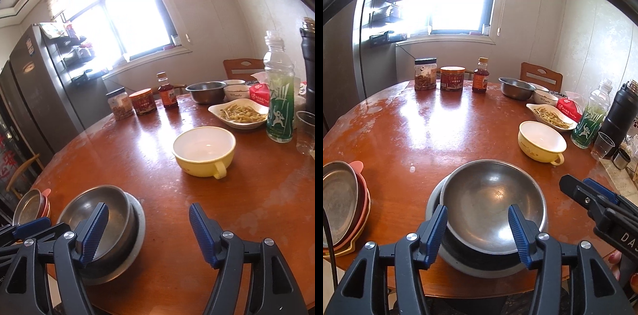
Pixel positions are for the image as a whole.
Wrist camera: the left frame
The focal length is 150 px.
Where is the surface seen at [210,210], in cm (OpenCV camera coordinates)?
(7.5, 7.4, 19.2)

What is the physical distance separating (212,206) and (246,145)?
6.55 inches

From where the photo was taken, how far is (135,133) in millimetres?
485

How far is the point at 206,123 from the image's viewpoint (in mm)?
400

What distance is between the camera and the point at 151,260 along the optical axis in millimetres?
155

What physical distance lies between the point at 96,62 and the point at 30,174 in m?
1.53

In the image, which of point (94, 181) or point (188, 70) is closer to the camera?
point (94, 181)

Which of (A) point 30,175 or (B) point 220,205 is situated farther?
(A) point 30,175

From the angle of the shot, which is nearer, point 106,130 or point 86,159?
point 86,159

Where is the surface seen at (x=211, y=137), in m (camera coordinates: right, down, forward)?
(0.105, -0.039, 0.278)

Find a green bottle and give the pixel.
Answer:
[279, 97]

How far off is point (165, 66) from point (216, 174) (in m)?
1.34

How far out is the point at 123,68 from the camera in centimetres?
128.1

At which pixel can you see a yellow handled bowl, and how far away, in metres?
[204,150], 0.289 metres

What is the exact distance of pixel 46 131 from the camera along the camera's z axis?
3.480 ft

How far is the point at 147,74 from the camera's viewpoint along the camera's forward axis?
129.9 cm

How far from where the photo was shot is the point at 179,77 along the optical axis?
1.27m

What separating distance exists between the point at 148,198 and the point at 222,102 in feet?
1.51

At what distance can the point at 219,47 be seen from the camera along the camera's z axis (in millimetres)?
999
